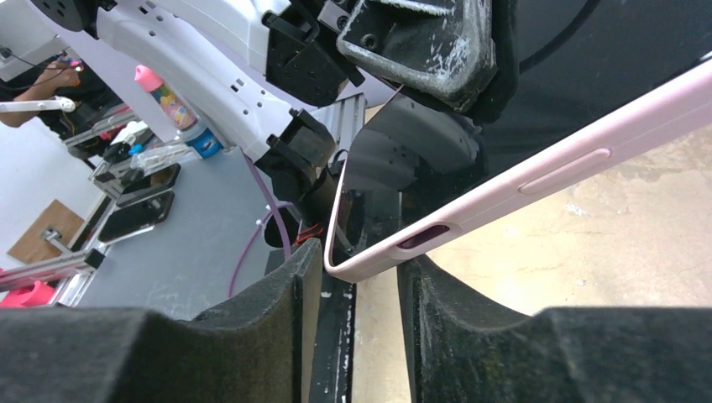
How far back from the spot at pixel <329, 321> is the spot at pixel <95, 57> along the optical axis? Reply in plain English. The additional distance from the camera to the spot at pixel <95, 57>, beyond the spot at pixel <329, 321>, is 41.5 centimetres.
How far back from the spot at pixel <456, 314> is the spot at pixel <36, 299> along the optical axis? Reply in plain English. The additional distance from the camera to the spot at pixel <36, 299>, beyond the spot at pixel <456, 314>, is 56.8 centimetres.
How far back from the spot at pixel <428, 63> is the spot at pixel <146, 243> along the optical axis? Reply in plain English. The additional distance from the camera to the spot at pixel <146, 243>, beyond the spot at pixel <428, 63>, is 54.0 centimetres.
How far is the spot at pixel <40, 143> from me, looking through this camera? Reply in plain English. The camera sees the spot at pixel <40, 143> at a depth of 243.1 centimetres.
